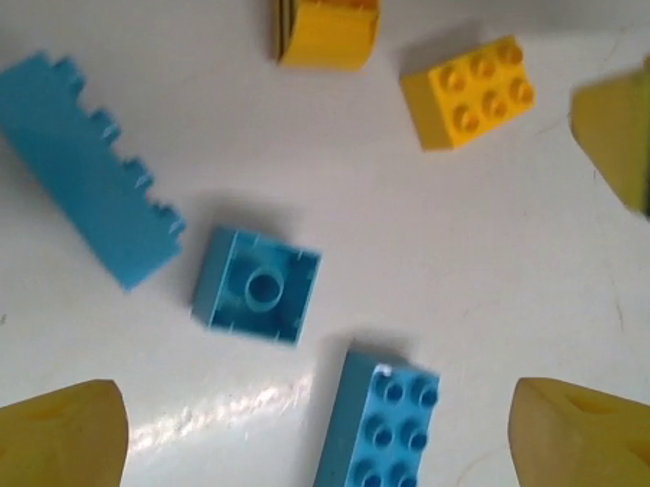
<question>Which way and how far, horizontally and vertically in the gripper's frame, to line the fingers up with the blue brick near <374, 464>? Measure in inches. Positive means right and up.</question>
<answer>[+0.8, -4.0]</answer>
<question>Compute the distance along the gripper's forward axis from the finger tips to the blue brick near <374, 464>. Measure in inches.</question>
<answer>2.8</answer>
